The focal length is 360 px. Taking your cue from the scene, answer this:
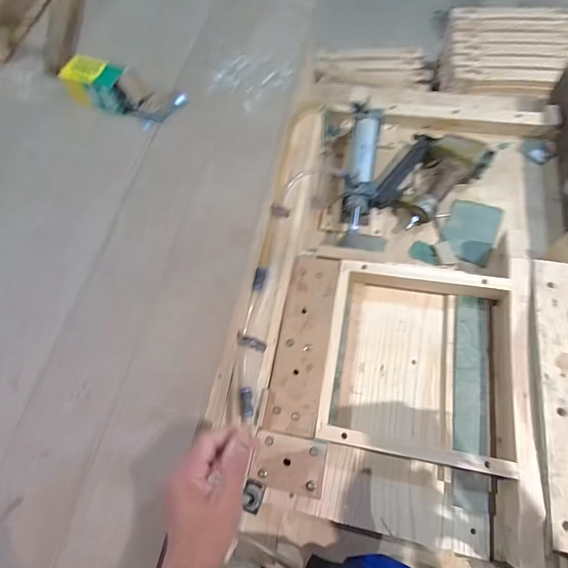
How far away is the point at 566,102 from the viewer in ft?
2.354

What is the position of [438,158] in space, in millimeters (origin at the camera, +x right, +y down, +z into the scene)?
(319, -261, 744)

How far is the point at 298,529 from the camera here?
20.90 inches

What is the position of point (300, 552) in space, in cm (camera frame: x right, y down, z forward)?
(2.3, 39.2, 52.4)

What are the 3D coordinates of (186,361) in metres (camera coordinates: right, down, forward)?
(-0.132, 0.105, 0.486)

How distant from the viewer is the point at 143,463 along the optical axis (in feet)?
1.436

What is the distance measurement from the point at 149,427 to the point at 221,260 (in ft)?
0.797

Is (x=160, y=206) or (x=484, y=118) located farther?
(x=484, y=118)

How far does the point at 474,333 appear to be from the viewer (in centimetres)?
58.8

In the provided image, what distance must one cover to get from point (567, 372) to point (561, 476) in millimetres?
139

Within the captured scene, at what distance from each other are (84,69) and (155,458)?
0.656 meters

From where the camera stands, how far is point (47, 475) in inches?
17.48

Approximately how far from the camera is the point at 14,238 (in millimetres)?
644

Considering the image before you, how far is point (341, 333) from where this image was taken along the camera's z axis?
23.62 inches

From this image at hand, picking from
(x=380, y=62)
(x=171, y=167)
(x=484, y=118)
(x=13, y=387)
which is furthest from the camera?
(x=380, y=62)

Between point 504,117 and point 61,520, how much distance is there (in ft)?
3.405

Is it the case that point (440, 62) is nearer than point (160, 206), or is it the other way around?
point (160, 206)

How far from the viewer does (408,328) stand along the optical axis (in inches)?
24.39

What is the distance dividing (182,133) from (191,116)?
0.037m

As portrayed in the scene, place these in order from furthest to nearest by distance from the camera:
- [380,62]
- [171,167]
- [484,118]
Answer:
[380,62]
[484,118]
[171,167]

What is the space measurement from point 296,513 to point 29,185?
70.9 centimetres

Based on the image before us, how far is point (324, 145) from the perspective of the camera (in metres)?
0.806

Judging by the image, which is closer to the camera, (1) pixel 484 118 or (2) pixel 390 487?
(2) pixel 390 487
